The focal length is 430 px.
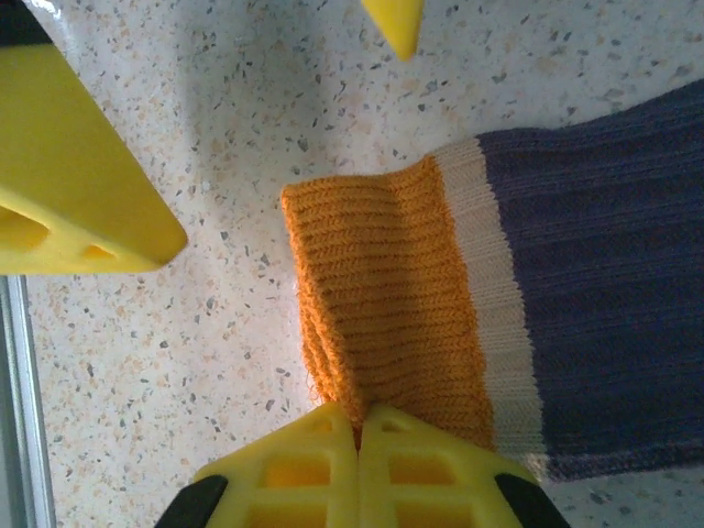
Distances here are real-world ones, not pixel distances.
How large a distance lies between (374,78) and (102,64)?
0.11 metres

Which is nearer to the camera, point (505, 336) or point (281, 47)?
point (505, 336)

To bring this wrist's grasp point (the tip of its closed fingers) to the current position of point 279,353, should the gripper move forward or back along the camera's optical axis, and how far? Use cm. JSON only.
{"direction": "forward", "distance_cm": 4.2}

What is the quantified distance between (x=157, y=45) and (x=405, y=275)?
12.9cm

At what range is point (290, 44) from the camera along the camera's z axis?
136 mm

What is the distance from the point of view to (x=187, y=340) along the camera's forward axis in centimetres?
14.7

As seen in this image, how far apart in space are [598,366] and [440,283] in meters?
0.04

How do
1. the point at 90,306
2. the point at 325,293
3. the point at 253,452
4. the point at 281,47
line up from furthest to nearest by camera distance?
the point at 90,306, the point at 281,47, the point at 325,293, the point at 253,452

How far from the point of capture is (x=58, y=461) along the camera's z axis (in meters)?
0.17

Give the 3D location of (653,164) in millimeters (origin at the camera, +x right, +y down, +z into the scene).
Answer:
(66, -23, 94)

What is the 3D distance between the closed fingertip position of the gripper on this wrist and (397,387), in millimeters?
12

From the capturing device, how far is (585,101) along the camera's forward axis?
10.6cm

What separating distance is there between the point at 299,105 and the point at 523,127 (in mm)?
66

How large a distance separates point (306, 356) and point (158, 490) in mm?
94

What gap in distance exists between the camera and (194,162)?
148 millimetres

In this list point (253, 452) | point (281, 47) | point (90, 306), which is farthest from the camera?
point (90, 306)

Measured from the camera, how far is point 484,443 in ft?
0.32

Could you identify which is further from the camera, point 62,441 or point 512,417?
point 62,441

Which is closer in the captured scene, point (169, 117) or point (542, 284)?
point (542, 284)

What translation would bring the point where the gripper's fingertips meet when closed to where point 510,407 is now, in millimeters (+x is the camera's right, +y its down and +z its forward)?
(34, -3, 3)

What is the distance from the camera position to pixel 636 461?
0.09 metres

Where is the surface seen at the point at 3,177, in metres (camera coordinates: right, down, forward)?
(-0.061, -0.016, 0.074)

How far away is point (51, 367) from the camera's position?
0.560 ft

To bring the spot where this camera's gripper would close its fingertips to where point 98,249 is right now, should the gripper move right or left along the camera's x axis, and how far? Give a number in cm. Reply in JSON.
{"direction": "left", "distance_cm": 5.6}

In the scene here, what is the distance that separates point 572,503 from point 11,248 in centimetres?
13.9

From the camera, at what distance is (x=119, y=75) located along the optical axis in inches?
6.36

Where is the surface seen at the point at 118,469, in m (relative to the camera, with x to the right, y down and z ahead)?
(-0.087, 0.074, 0.157)
